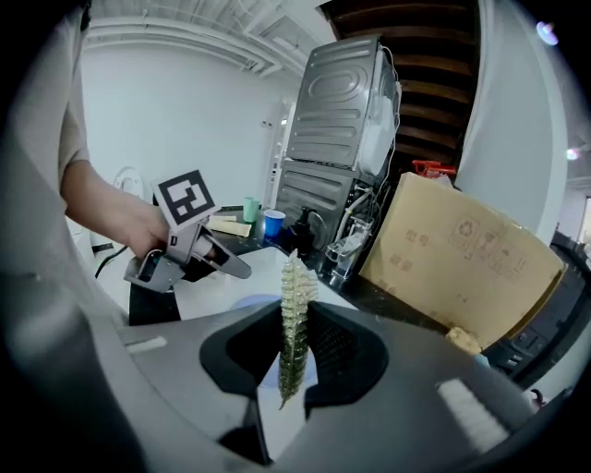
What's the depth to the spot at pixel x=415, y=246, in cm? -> Around 26.7 centimeters
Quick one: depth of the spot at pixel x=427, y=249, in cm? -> Around 24.8 centimeters
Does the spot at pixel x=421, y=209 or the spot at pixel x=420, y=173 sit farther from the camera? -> The spot at pixel x=420, y=173
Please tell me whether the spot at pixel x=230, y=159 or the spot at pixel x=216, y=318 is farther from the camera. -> The spot at pixel x=230, y=159
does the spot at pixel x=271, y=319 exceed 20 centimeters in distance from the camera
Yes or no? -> No
